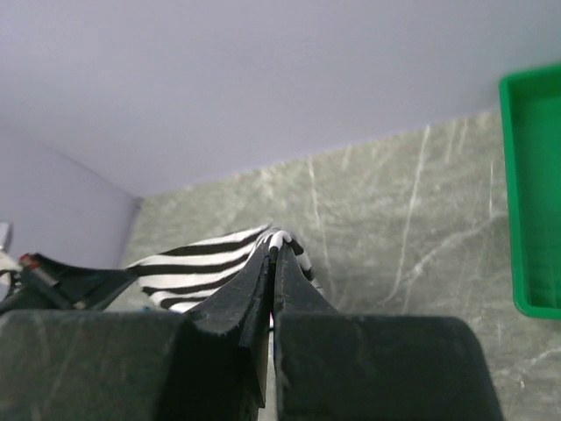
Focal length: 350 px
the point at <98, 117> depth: 71.5 centimeters
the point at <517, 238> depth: 42.5 centimeters
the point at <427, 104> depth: 59.8 centimeters
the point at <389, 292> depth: 53.4 centimeters
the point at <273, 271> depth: 11.1 centimeters
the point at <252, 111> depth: 65.4 centimeters
